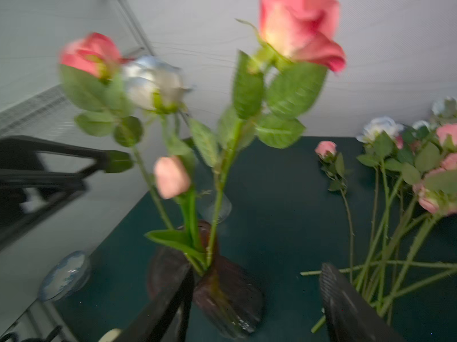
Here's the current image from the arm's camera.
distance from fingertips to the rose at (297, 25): 153 millimeters
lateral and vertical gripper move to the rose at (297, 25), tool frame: right by 31 millimeters / up by 109 millimeters
